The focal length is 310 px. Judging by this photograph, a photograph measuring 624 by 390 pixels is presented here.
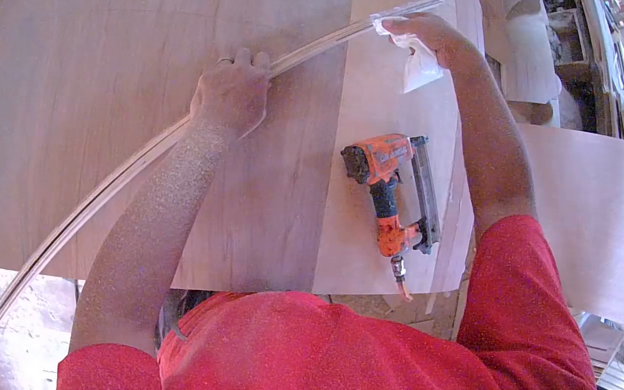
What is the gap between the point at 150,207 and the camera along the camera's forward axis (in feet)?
0.83

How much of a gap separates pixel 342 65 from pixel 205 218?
0.33 metres

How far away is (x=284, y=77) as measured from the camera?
1.459 feet

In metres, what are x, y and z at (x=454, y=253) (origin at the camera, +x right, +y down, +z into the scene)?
(0.314, 0.118, 0.613)

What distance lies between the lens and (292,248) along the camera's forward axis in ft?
1.55

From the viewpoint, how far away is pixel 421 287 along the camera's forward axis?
1.911 ft

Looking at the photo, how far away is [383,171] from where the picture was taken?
453mm

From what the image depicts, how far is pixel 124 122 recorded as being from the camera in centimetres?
36.5

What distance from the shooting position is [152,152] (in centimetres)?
34.7

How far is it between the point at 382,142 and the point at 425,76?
5.50 inches

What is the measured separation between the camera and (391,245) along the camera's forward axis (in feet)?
1.61

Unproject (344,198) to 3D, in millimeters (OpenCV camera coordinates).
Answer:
(52, 6, 497)

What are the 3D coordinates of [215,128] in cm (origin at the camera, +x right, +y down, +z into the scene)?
(-10.6, -7.6, 32.4)

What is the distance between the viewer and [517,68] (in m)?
1.70
